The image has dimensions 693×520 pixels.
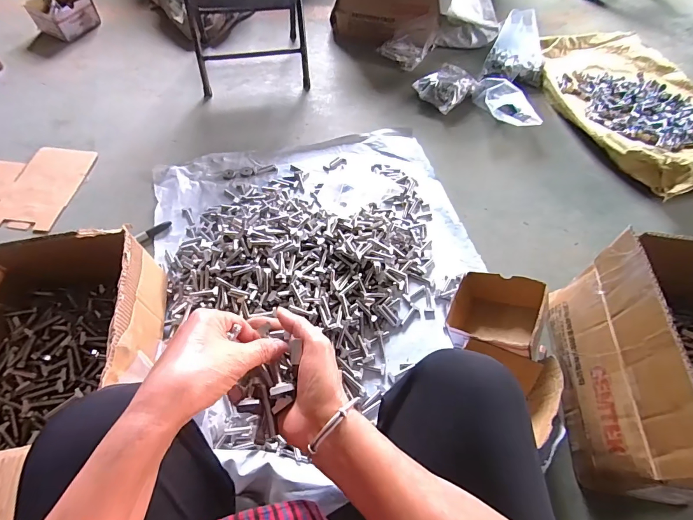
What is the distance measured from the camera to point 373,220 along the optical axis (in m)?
0.834

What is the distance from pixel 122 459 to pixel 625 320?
64.0 cm

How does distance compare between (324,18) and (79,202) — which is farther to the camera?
(324,18)

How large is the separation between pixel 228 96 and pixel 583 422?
1.187 metres

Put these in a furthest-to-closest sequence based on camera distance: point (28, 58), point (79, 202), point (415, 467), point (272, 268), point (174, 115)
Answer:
1. point (28, 58)
2. point (174, 115)
3. point (79, 202)
4. point (272, 268)
5. point (415, 467)

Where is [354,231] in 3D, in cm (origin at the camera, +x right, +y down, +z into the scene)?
(1.8, -6.2, 79.8)

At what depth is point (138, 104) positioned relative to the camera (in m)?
1.075

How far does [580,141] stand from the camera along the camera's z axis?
1039mm

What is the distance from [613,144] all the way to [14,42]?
1.886 meters

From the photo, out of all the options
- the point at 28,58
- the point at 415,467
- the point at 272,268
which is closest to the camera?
the point at 415,467

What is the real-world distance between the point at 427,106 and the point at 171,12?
0.938m

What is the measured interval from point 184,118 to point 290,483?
98.8 centimetres

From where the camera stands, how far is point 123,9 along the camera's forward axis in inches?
53.70

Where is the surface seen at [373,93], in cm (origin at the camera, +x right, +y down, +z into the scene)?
(8.4, -52.7, 115.1)

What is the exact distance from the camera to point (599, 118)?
1079 millimetres

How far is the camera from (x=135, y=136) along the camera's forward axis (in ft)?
3.295

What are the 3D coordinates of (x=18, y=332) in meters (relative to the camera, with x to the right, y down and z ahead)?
(-0.556, 0.124, 0.606)

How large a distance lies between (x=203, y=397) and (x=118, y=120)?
1.090 meters

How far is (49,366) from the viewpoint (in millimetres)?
584

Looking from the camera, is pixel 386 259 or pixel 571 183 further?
pixel 571 183

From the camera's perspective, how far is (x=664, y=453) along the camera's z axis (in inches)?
18.12

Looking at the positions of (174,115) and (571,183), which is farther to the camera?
(174,115)

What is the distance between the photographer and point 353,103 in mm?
1112
